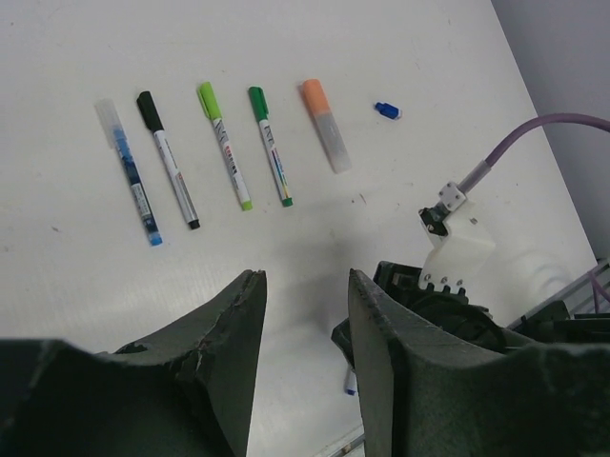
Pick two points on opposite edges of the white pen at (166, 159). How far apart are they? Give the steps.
True span ≈ 14.0 cm
Endpoints: (141, 92), (193, 228)
Span in the image = √((193 - 141)² + (228 - 92)²) = 146 px
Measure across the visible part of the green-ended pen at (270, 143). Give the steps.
True span ≈ 13.9 cm
Endpoints: (254, 87), (288, 206)
Span in the image = √((288 - 254)² + (206 - 87)²) = 124 px
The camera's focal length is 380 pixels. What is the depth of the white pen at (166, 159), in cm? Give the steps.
Depth = focal length × true span / span in the image = 380 × 14.0 / 146 = 36.4 cm
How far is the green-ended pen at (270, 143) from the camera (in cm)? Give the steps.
Depth = focal length × true span / span in the image = 380 × 13.9 / 124 = 42.6 cm
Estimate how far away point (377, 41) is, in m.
0.55
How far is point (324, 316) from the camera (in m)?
0.40
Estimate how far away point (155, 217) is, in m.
0.34
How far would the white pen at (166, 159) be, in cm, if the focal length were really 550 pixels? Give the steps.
Depth = focal length × true span / span in the image = 550 × 14.0 / 146 = 52.7 cm
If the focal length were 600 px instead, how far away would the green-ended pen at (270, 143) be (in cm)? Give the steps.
Depth = focal length × true span / span in the image = 600 × 13.9 / 124 = 67.3 cm
